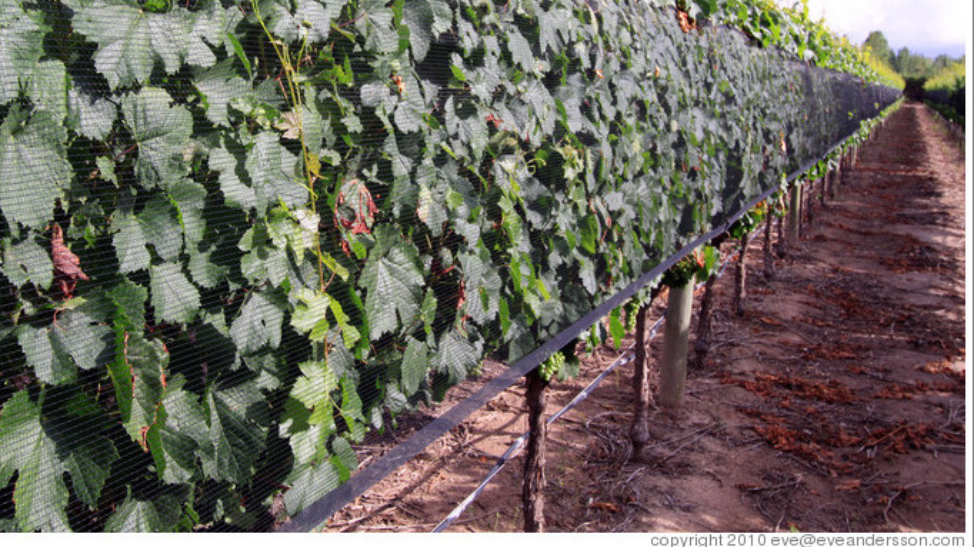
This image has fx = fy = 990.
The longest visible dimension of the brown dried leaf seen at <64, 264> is 7.5cm.
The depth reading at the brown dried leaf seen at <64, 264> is 97.1cm.
